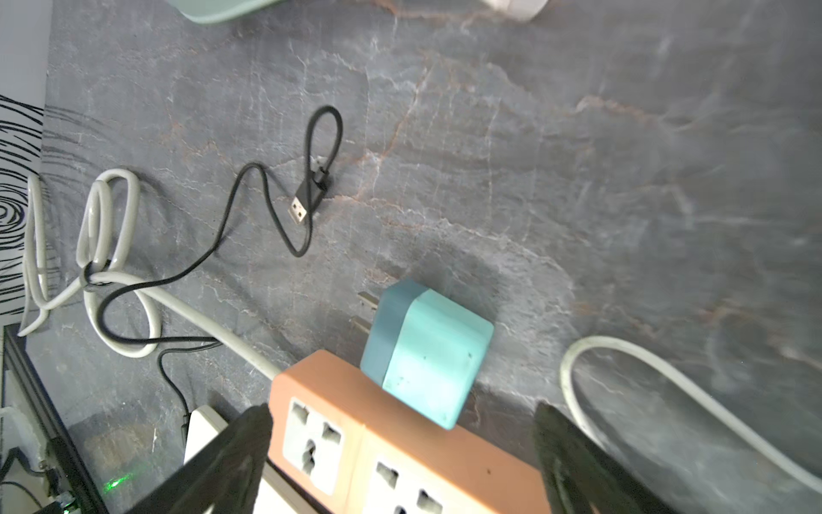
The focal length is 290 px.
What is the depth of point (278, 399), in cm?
14.3
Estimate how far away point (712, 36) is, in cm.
9.1
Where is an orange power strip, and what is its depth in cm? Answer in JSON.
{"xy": [361, 450], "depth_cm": 12.5}
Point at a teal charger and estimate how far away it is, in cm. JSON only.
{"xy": [426, 347], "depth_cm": 11.2}
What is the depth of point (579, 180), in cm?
10.9
